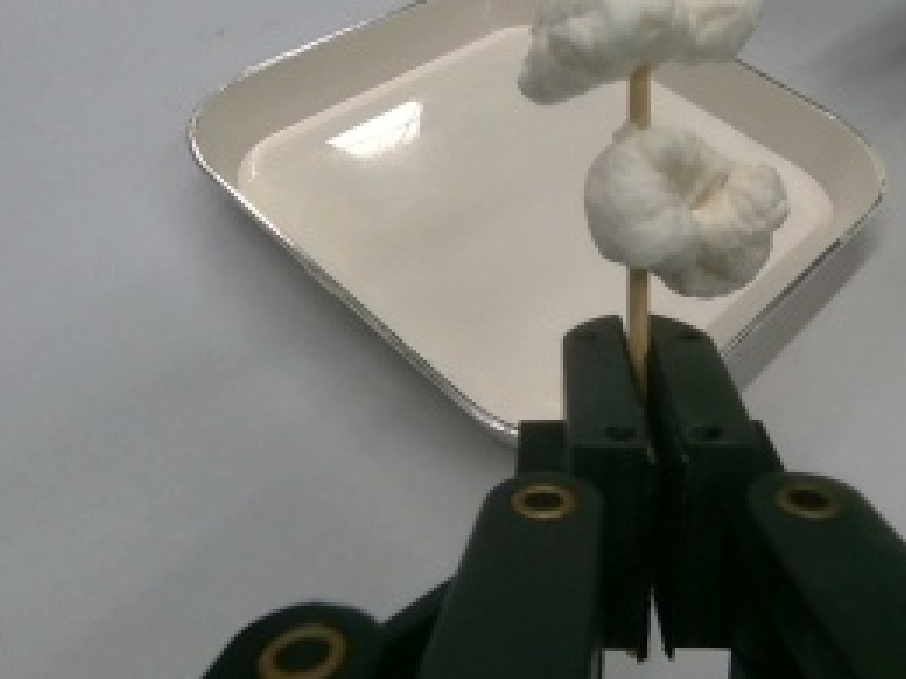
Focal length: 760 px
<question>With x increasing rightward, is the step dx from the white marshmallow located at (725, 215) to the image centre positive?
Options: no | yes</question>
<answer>no</answer>
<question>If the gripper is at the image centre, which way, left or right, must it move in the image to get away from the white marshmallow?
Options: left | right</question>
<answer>left</answer>
